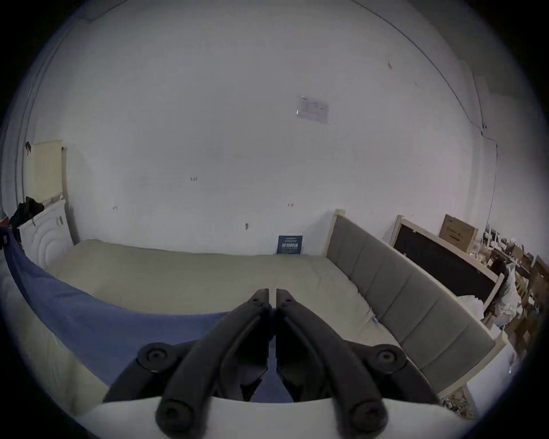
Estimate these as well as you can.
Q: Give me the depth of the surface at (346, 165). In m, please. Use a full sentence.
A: The z-distance from the camera to the surface at (346, 165) is 1.020 metres.
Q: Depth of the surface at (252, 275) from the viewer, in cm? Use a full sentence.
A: Seen from the camera, the surface at (252, 275) lies at a depth of 84.4 centimetres.
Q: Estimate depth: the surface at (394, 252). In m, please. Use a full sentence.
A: The surface at (394, 252) appears at a camera distance of 0.577 metres.
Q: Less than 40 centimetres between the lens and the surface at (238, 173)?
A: no
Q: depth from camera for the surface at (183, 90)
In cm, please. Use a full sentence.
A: The range from the camera to the surface at (183, 90) is 65.0 centimetres.
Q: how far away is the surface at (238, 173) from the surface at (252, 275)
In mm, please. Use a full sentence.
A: The segment joining the surface at (252, 275) and the surface at (238, 173) has a length of 577 millimetres.
